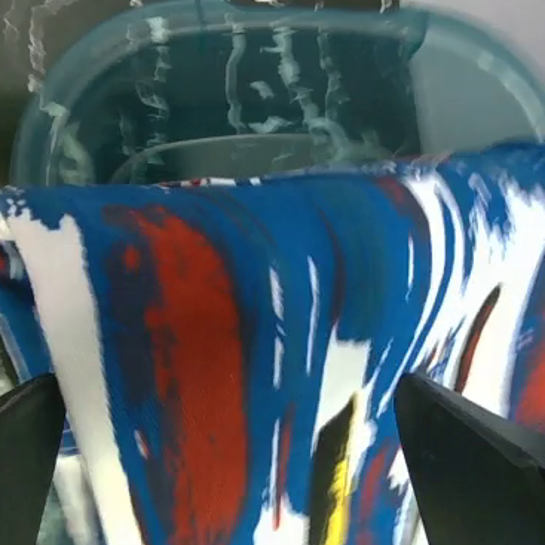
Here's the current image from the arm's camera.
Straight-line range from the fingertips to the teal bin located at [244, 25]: 6 inches.
